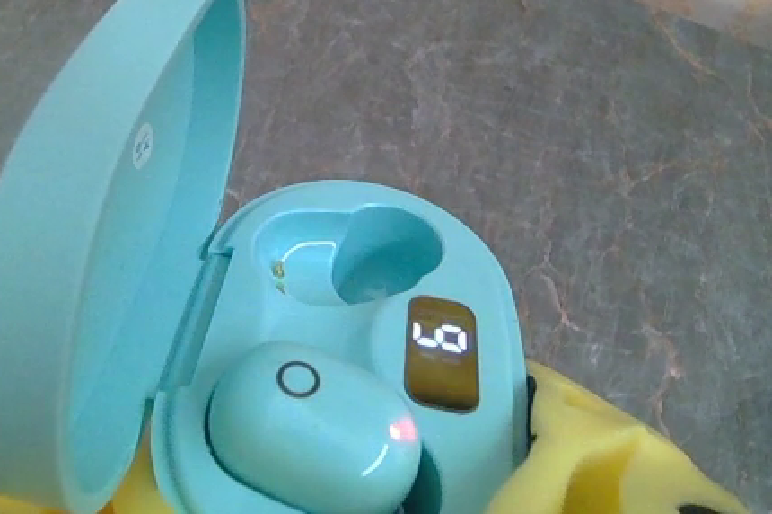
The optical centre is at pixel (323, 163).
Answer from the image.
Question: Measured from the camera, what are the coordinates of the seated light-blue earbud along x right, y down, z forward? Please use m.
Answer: (-0.001, 0.025, 0.066)

